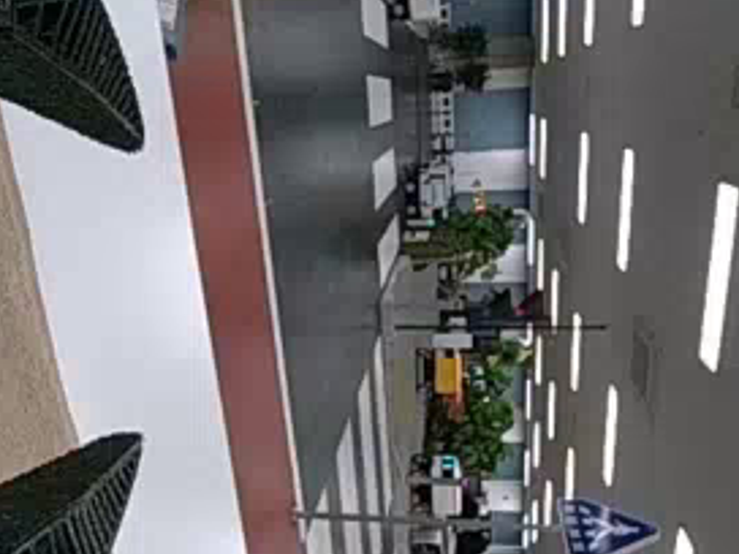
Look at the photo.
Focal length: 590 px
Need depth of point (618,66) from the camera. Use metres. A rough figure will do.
About 6.40 metres from the camera.
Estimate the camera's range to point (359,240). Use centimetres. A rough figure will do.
Approximately 569 centimetres.
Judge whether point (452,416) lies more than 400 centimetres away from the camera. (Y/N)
Y
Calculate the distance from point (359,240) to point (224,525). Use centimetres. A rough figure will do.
Approximately 512 centimetres.
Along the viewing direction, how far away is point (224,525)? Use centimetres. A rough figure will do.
Maybe 61 centimetres.
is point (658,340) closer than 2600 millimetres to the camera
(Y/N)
N
